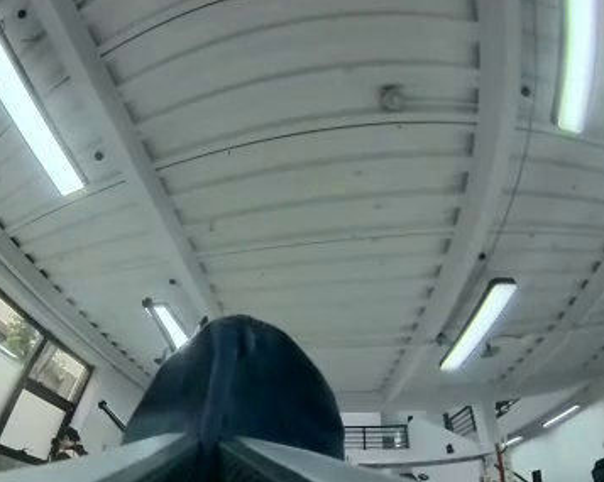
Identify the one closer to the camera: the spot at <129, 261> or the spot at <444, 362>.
It's the spot at <129, 261>.
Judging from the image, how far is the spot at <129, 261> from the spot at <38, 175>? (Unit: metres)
Looks like 1.0 metres.
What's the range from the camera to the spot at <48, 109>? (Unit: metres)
1.1 metres or so.
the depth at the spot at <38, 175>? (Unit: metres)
Maybe 1.3 metres.
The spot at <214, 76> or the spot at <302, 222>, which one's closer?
Going with the spot at <214, 76>.
